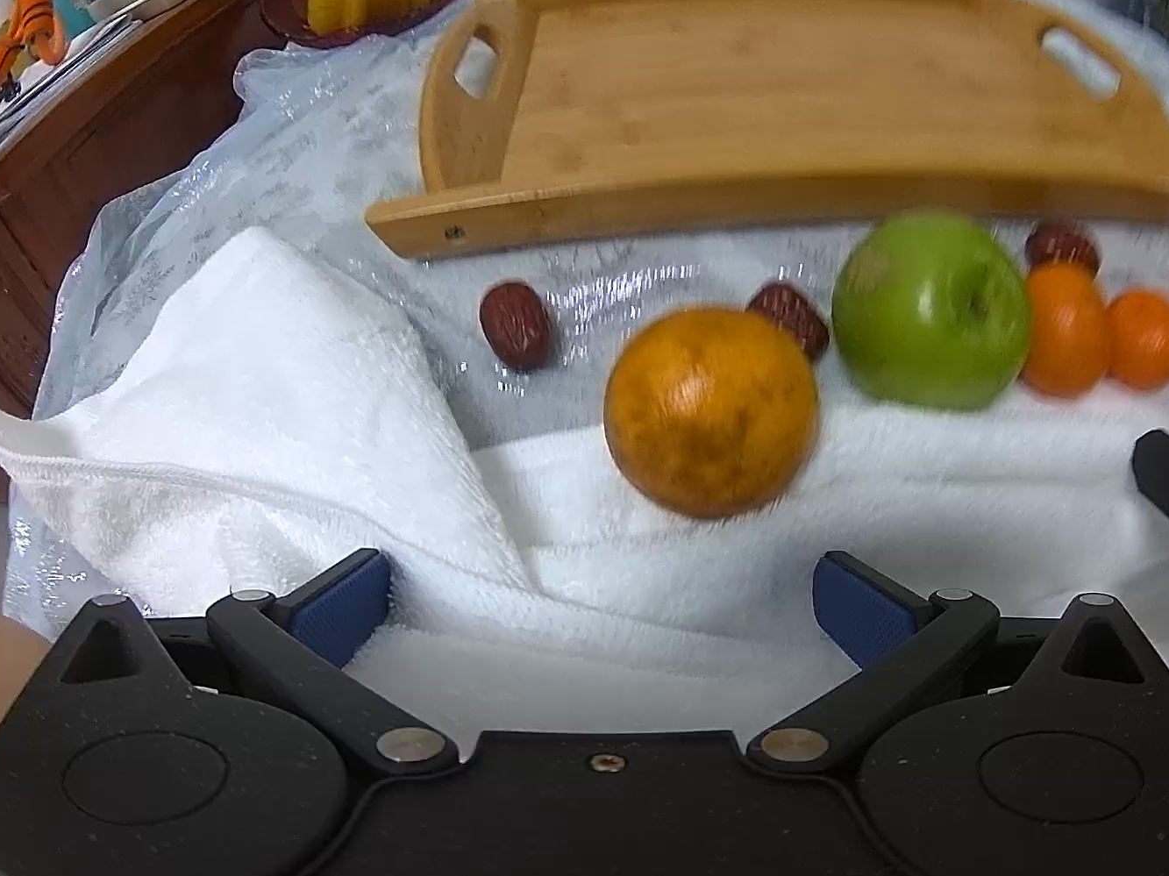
Query: I'm trying to figure out the layout here. Is the bamboo tray at (719, 99) on the left or the right of the green apple in the photo?
Result: left
Query: Would a finger opening of 0.07 m be wide enough for the big orange at (709, 395)?
Result: yes
Query: Okay, so there's the green apple. Is the bamboo tray at (719, 99) farther from the camera than that, or closer?
Result: farther
Query: Moving the big orange at (709, 395) so it sits at the bamboo tray at (719, 99): farther from the camera, or closer to the camera?
Result: farther
Query: To reach the big orange at (709, 395), does the green apple need to go left or right, judging by the image?
Result: left
